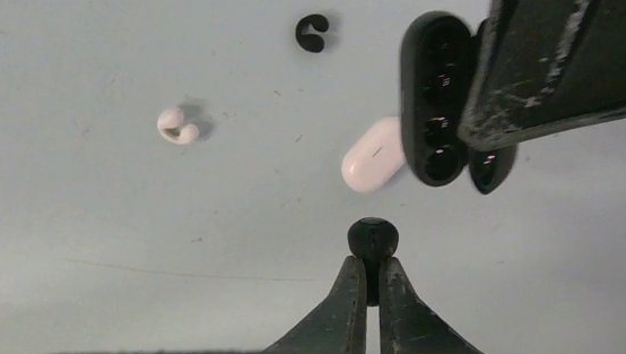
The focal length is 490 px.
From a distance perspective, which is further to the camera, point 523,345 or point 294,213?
point 523,345

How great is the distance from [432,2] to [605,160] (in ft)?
0.79

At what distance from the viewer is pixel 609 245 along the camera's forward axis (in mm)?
481

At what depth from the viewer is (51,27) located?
1.087ft

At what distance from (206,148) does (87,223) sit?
9.9 cm

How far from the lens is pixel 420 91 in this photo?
0.18m

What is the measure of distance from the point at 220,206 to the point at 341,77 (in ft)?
0.44

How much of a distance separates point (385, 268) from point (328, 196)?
0.898 ft

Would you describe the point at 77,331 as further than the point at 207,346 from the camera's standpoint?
No

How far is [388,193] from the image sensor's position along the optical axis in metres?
0.41

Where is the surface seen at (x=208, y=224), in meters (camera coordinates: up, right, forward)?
(-0.037, -0.079, 0.385)

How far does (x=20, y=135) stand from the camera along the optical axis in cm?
34.4

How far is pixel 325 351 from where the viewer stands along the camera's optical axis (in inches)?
3.01

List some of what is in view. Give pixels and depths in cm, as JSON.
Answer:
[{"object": "white earbud", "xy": [176, 126], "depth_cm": 35.4}, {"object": "case", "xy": [435, 100], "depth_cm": 17.8}, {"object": "black earbud", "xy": [373, 239], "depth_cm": 13.9}]

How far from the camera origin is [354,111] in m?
0.38

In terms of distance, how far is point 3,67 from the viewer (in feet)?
1.09

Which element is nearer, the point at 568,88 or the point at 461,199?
the point at 568,88

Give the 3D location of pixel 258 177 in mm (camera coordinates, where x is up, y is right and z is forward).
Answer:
(0, -41, 383)
